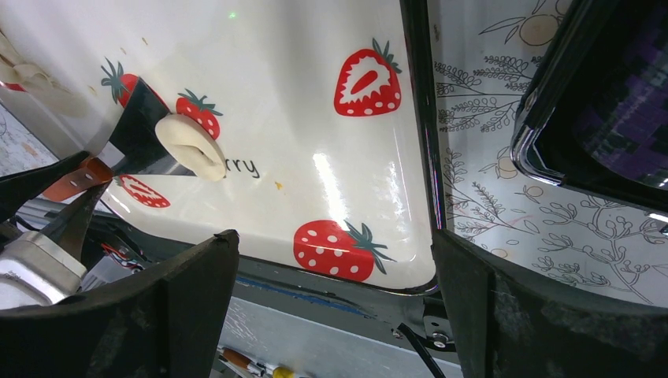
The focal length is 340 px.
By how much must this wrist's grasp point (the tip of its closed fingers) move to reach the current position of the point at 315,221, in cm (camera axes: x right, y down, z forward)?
(-1.5, 0.3, 9.9)

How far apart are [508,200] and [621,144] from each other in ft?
0.284

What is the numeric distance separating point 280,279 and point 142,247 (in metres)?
0.241

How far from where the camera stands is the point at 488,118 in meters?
0.144

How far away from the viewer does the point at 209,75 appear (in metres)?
0.186

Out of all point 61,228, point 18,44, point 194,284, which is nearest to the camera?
point 194,284

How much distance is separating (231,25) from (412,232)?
15.2 cm

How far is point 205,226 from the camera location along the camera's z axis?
1.084 feet

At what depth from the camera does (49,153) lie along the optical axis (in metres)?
0.365

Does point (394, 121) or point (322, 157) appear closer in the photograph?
point (394, 121)

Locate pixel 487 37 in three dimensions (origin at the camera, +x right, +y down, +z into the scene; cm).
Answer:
(5.4, -5.6, 12.2)

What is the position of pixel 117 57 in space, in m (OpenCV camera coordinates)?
(-0.133, -0.082, 0.204)

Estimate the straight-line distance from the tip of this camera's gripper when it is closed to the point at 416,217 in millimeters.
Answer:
72

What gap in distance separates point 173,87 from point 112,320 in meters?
0.172

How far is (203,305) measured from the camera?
0.110 metres

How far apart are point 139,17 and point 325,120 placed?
0.362ft

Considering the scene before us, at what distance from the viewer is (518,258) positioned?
198 mm

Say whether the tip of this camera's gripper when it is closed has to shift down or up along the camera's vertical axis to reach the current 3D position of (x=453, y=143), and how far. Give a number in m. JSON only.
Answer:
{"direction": "up", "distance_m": 0.041}

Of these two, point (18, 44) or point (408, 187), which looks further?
point (18, 44)

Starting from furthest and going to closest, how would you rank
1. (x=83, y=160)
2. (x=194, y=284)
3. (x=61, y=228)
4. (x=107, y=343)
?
(x=83, y=160) > (x=61, y=228) > (x=194, y=284) > (x=107, y=343)

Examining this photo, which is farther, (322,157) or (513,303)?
(322,157)

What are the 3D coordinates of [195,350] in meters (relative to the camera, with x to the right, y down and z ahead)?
(-0.044, 0.049, 0.104)

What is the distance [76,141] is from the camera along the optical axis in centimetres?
30.7

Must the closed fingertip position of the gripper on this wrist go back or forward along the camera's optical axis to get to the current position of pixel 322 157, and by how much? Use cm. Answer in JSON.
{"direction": "forward", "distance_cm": 4.8}

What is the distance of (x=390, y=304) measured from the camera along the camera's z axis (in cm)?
30.3

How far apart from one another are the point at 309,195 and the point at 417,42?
0.412 ft

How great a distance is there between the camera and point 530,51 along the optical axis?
0.394 ft
